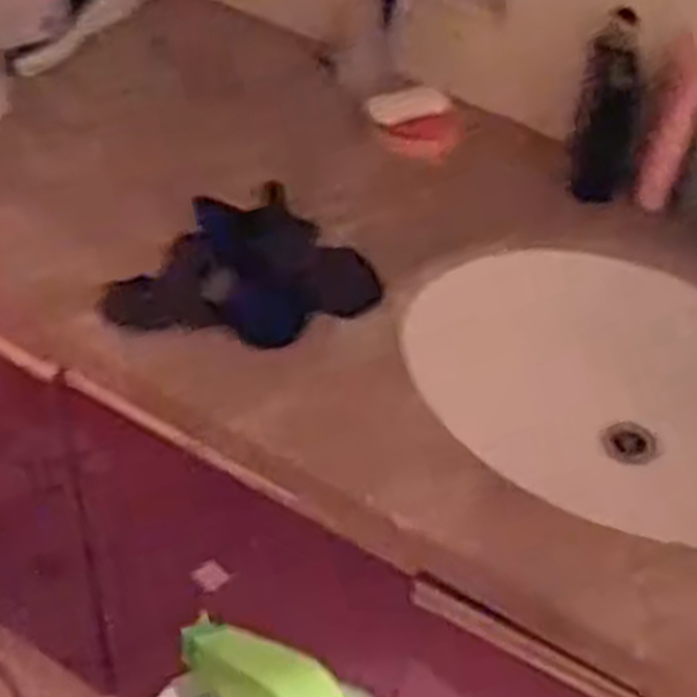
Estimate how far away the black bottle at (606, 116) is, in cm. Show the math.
Endpoints: (626, 6), (593, 204)
True size ≈ 21.3 cm
Size in pixels = sqrt((626 - 593)^2 + (204 - 6)^2) = 201 px
Focal length ≈ 1140 px
Depth = focal length * true size / size in pixels = 1140 * 21.3 / 201 = 120.8 cm
